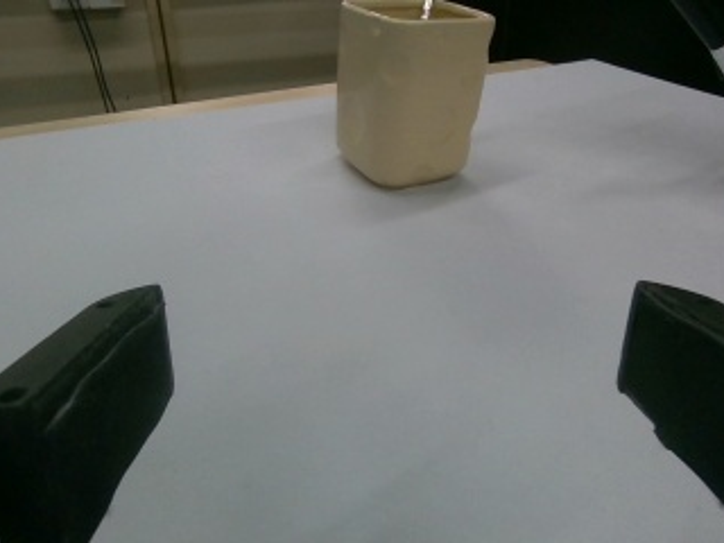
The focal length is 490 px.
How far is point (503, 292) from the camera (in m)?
0.258
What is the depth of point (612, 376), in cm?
21.4
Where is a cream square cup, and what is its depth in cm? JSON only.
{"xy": [410, 71], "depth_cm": 29.0}
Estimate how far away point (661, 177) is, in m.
0.385
